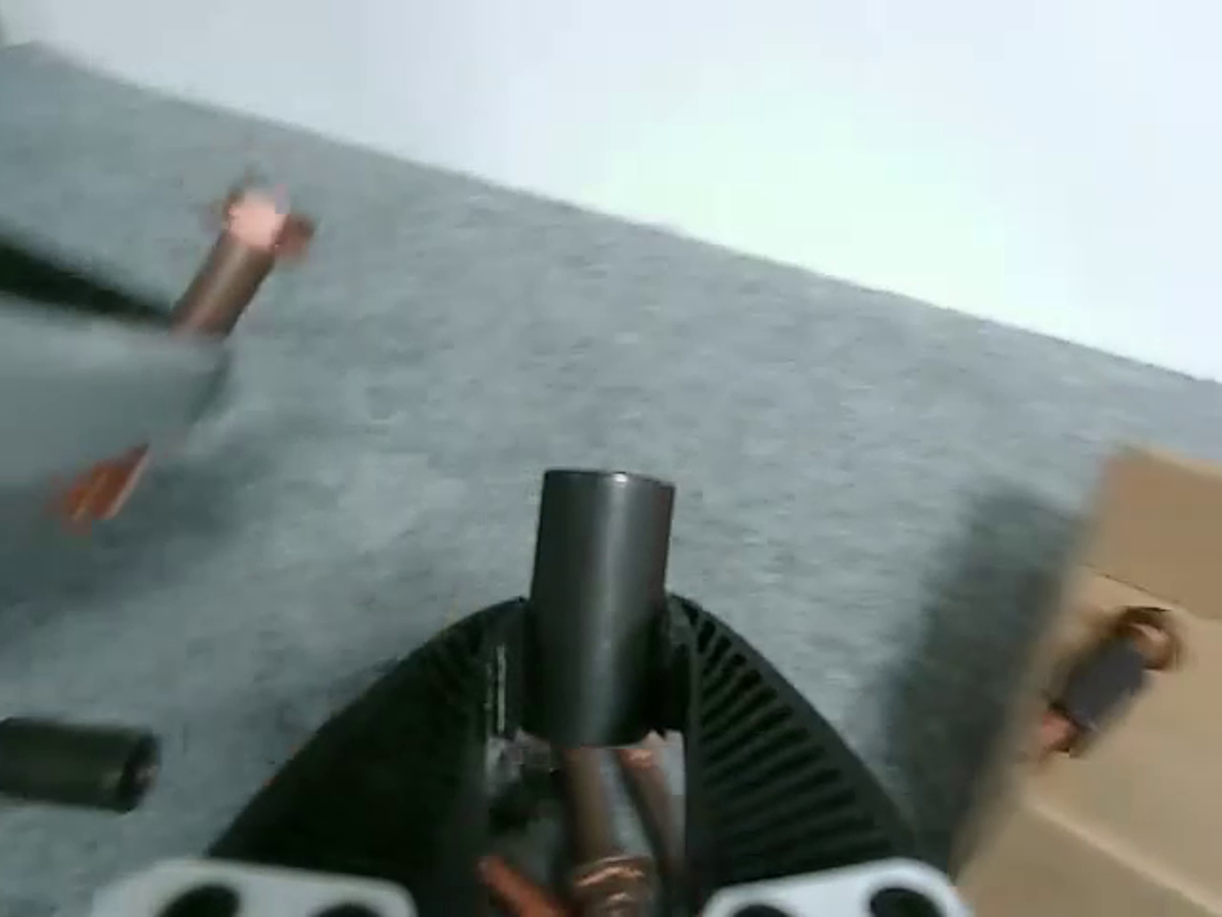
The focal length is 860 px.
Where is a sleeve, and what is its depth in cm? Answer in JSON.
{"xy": [602, 595], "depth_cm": 12.2}
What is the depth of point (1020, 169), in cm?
38.4
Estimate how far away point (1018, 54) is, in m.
0.36
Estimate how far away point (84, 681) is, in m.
0.22
